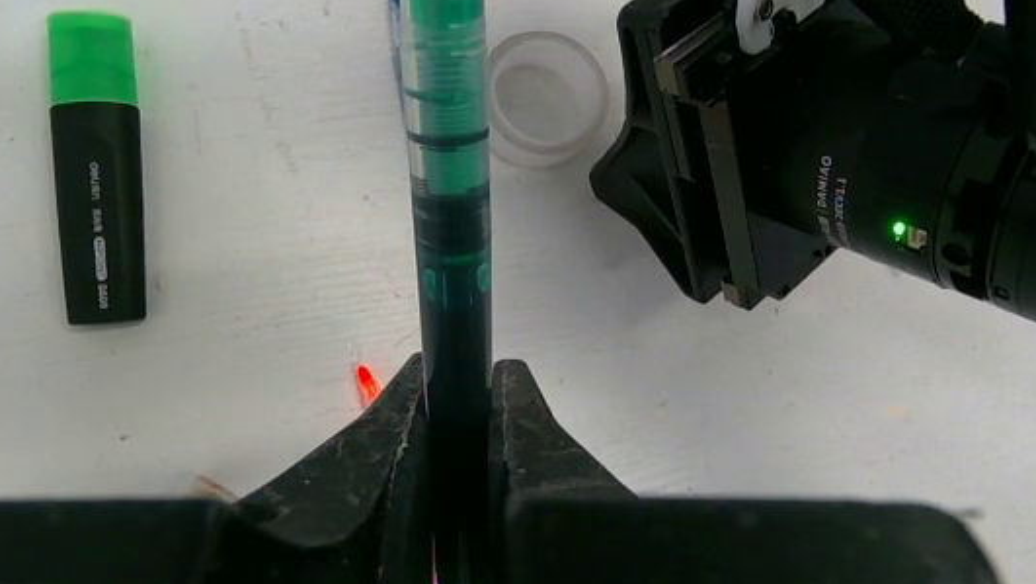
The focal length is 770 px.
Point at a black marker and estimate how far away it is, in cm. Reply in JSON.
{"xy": [94, 116], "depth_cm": 25.2}
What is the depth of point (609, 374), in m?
0.299
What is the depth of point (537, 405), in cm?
11.7
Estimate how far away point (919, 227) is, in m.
0.169
